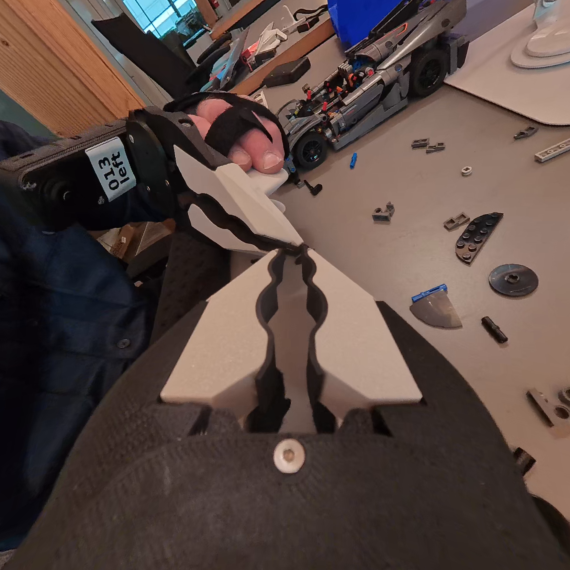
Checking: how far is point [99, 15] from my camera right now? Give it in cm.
Roughly 360.9 cm.
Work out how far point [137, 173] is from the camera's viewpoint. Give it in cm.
Roughly 21.4 cm.
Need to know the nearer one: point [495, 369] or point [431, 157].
Point [495, 369].
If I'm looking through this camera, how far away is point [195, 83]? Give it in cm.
Roughly 114.6 cm.
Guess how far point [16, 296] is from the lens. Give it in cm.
Roughly 27.5 cm.
